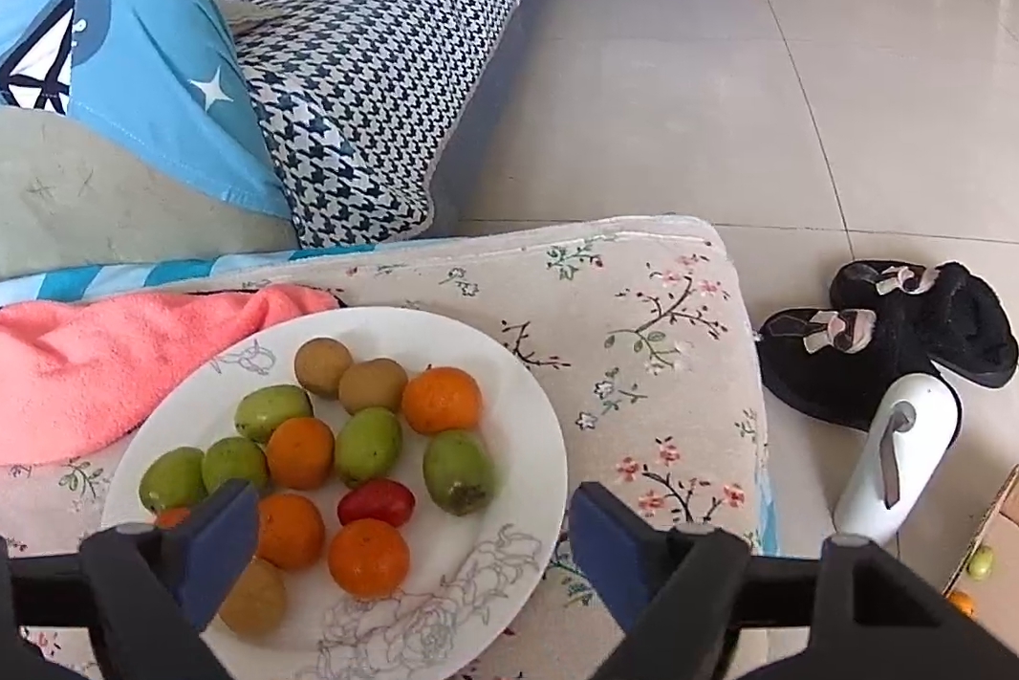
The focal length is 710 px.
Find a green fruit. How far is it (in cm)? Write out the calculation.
Pixel: (460, 471)
Endpoints: (445, 431), (472, 512)
Size in pixels = sqrt((472 - 445)**2 + (512 - 431)**2) = 85 px
Real size ~ 3.3 cm
Depth = focal length * real size / size in pixels = 710 * 3.3 / 85 = 27.6 cm
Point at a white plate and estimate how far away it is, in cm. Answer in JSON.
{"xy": [476, 570], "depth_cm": 25.0}
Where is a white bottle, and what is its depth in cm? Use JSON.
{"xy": [917, 419], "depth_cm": 39.9}
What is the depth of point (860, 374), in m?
0.560
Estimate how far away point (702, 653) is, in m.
0.062
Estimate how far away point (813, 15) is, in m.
1.213
